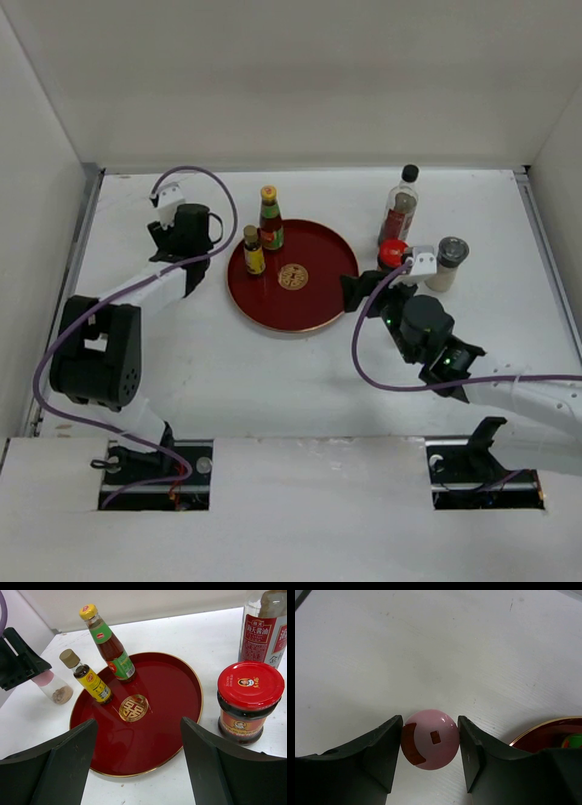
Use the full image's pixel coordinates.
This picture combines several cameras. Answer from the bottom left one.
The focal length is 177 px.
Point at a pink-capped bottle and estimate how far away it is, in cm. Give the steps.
Pixel: (53, 690)
Edge pixels: (45, 694), (60, 678)
Size in the image = sqrt((60 - 45)^2 + (694 - 678)^2) = 22 px
Real size: about 5.7 cm
Depth = focal length * real size / size in the image = 177 * 5.7 / 22 = 45.9 cm
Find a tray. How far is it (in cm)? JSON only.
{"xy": [179, 693], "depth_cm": 37.8}
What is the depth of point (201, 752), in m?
0.095
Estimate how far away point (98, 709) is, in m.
0.433
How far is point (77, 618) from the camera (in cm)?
72.0
